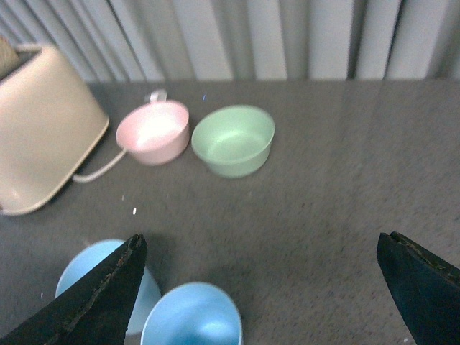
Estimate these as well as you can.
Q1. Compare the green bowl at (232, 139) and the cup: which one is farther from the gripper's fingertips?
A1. The green bowl.

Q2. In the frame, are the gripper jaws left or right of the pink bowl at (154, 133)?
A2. Right.

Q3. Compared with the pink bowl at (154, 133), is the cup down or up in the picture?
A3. Down.

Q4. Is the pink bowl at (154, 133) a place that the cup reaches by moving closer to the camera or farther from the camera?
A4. Farther.

